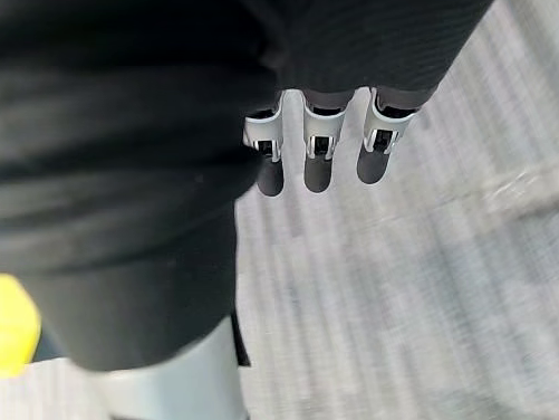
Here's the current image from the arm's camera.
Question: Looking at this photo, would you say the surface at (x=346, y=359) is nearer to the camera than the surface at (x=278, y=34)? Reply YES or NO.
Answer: NO

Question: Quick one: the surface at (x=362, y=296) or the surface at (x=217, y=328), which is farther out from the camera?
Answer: The surface at (x=362, y=296)

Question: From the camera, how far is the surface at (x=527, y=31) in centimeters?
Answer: Approximately 50.8 cm

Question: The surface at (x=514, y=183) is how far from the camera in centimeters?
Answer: Approximately 49.7 cm

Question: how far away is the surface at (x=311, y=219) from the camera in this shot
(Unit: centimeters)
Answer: Approximately 71.0 cm

